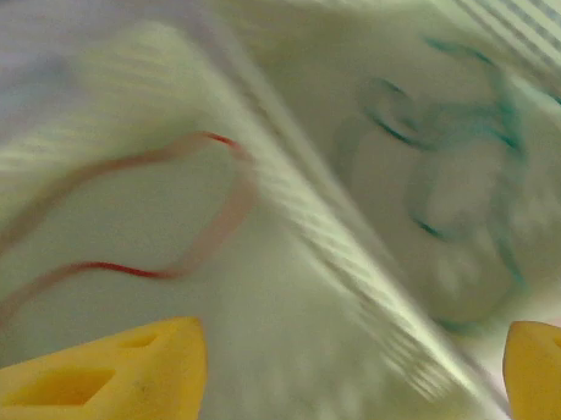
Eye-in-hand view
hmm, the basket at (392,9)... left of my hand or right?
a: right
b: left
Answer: a: right
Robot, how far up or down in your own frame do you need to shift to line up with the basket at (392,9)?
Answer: 13mm up
